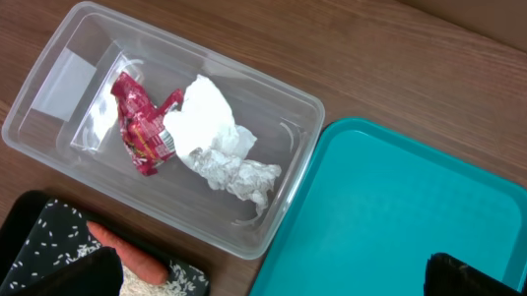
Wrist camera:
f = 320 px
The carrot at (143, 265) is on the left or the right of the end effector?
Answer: left
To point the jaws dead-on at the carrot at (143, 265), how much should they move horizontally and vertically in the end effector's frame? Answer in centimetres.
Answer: left: 16.5 cm / down: 23.0 cm
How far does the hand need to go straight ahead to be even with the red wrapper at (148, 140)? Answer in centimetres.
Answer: 30.3 cm
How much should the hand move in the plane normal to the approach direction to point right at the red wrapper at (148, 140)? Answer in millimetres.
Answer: left: 163 mm / down: 94 mm
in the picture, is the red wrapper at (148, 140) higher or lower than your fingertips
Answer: higher
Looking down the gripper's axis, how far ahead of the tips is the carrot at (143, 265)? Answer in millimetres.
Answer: 224 mm
